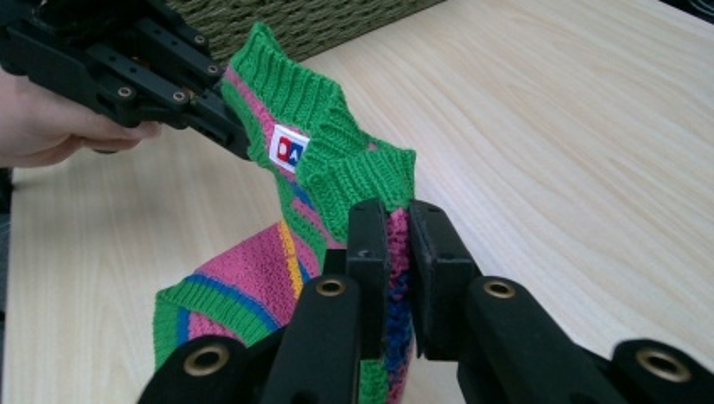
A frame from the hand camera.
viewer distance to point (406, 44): 0.360 m
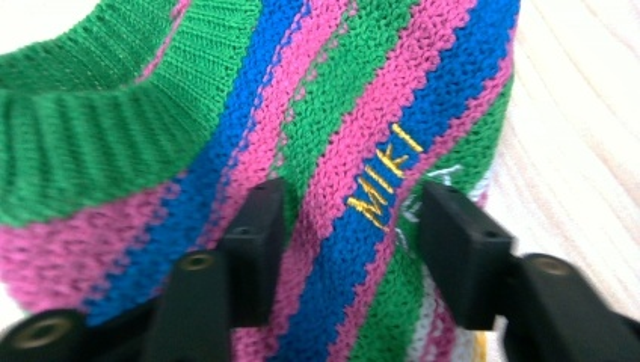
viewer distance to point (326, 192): 0.096 m
